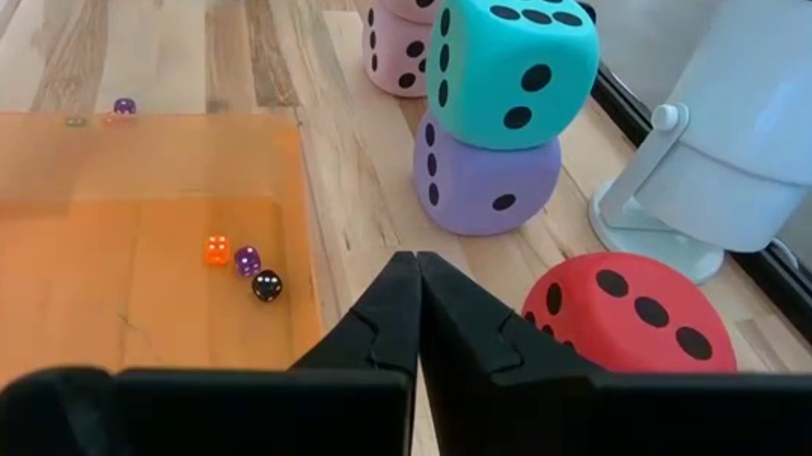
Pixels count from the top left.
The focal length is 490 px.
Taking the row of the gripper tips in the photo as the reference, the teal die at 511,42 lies above it.
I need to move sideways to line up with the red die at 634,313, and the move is 119 mm right.
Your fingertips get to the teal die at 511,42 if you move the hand 63 mm right, 37 mm up and 172 mm forward.
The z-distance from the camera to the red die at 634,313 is 238 mm.
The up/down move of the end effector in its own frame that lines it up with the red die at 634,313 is 86 mm down.
